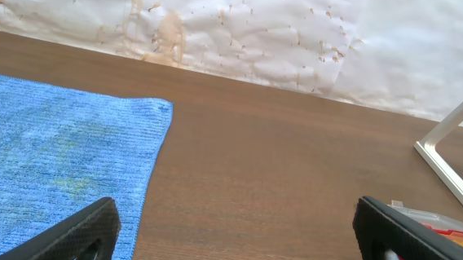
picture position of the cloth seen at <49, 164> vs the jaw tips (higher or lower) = higher
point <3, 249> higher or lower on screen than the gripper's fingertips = lower
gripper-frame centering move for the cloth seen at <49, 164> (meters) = 0.22 to the left / 0.11 down
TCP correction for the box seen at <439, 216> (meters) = 0.28 to the right / 0.21 down
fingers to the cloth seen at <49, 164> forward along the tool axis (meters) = 0.16
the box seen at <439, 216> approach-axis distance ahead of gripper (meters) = 0.21
